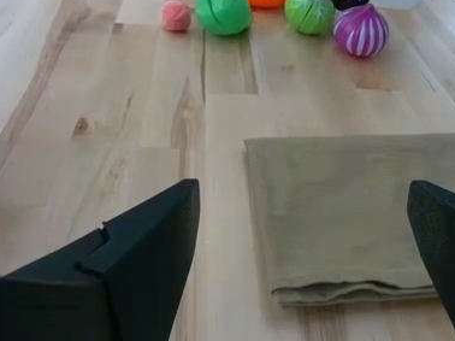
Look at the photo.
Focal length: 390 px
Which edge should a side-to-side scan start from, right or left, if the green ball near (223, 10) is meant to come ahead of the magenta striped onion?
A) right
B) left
B)
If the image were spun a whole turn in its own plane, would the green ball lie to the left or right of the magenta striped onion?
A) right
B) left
B)
